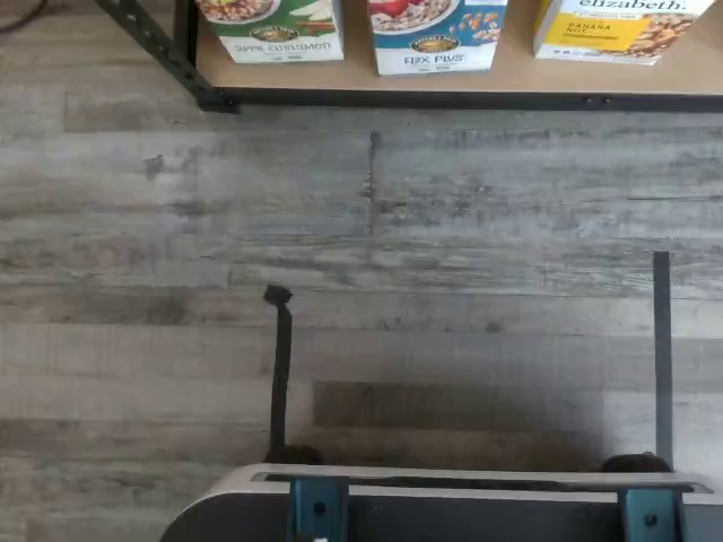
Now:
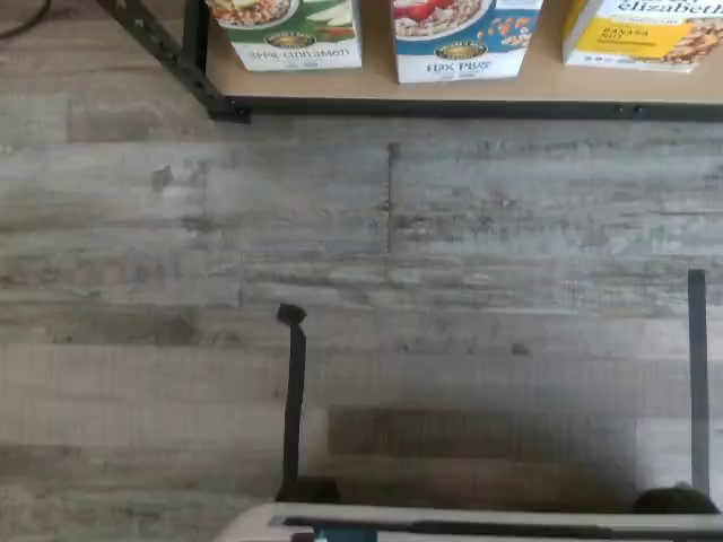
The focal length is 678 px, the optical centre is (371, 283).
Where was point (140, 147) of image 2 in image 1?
[134, 136]
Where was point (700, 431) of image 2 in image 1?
[664, 404]
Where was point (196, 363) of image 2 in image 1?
[187, 341]
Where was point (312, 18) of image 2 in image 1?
[294, 13]
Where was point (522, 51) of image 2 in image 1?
[493, 44]
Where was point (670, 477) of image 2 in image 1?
[635, 446]
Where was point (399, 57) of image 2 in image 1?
[377, 50]
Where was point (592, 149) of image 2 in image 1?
[563, 138]
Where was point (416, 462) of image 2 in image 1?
[396, 434]
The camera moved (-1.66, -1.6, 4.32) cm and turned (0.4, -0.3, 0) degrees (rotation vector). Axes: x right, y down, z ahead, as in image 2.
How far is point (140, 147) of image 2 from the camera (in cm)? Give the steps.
Same point in image 1: (134, 136)
Lens distortion: small
With the camera's turn undone = (134, 136) rotated by (-0.4, 0.3, 0) degrees = (138, 141)
Parallax in y = 141 - 147 = -6 px, too small to triangulate
Estimated depth: about 84.2 cm
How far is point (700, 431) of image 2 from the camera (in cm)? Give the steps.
Same point in image 1: (664, 404)
Lens distortion: small
With the camera's turn undone = (664, 404) rotated by (-0.4, 0.3, 0) degrees = (669, 409)
Parallax in x = 669 - 700 = -31 px
Pixels from centre = 669 - 371 = 298 px
Depth = (focal length * move right - pixels from centre * move ahead) / parallax = (678 * (-1.66) - 298 * 4.32) / (-31) = (-1125.48 - 1287.36) / (-31) = -2412.84 / (-31) = 77.8 cm
